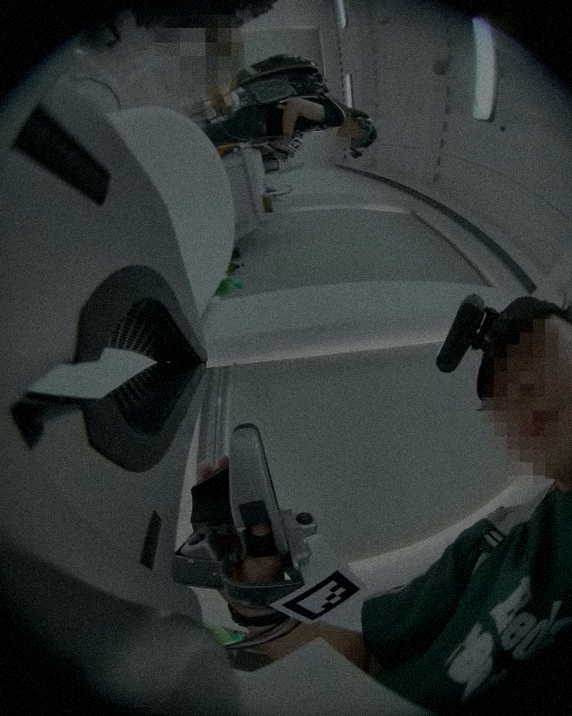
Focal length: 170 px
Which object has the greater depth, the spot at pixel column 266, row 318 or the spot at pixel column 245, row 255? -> The spot at pixel column 245, row 255
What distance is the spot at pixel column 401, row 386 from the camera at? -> Approx. 54.9 cm
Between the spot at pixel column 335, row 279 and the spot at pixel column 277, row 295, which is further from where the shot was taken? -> The spot at pixel column 335, row 279
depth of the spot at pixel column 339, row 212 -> Approx. 126.2 cm
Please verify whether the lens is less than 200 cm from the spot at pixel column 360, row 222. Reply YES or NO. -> YES
